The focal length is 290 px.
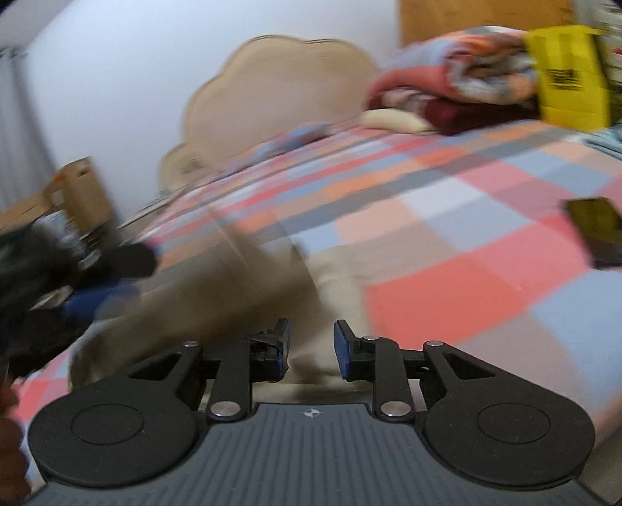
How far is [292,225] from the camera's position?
0.448 m

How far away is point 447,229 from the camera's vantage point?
0.272 metres

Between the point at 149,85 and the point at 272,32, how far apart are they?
0.873 m

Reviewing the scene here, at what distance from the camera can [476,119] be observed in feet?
1.973

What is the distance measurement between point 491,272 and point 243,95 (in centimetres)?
180.1

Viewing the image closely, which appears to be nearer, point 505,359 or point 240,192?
point 505,359

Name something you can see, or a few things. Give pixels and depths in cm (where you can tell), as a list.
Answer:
- pants [241, 296]
- yellow paper bag [568, 74]
- folded blankets [447, 86]: 55.3 cm
- plaid bed [447, 218]: 29.2 cm

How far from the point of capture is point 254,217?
1.882 feet

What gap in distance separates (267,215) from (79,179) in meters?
1.754

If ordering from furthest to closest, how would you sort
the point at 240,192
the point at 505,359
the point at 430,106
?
the point at 240,192, the point at 430,106, the point at 505,359

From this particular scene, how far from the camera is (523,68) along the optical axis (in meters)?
0.490

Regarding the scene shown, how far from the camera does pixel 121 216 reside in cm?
182.4

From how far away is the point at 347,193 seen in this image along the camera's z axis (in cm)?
49.2

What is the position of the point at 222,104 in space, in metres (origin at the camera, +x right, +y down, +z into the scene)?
(-0.556, -0.935, 1.590)

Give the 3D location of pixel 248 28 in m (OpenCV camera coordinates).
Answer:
(-0.384, -1.388, 1.360)

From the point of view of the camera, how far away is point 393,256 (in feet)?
0.867

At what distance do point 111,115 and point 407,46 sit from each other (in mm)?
2019

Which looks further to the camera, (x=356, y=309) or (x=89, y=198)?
(x=89, y=198)
